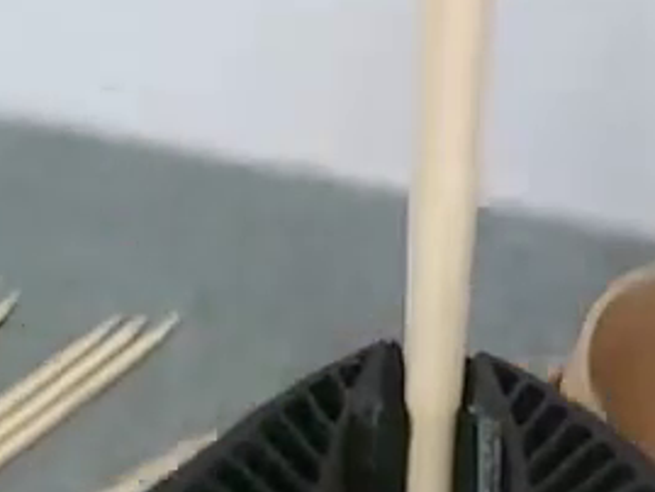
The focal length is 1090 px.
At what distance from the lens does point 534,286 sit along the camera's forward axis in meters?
0.501

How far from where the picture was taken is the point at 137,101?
0.530 m

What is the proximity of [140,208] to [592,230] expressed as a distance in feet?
0.696

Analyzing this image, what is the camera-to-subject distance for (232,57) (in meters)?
0.502

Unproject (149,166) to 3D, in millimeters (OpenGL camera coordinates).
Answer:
(-81, 37, -526)

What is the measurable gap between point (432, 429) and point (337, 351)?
0.343 m

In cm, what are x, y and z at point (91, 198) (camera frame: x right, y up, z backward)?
(-10.2, 2.2, -50.9)

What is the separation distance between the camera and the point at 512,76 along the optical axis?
0.478 m

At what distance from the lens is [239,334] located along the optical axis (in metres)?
0.467

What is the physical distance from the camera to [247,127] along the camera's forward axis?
529 millimetres

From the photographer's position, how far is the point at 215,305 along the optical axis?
18.74 inches

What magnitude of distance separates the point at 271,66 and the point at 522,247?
14.3cm

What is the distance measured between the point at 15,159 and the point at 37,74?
0.041m

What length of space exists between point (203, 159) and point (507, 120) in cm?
14.5

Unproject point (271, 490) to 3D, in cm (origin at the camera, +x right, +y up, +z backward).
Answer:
(-0.5, -2.2, -10.4)

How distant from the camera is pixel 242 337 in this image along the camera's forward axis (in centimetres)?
46.7

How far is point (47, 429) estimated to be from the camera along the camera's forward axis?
1.410 ft
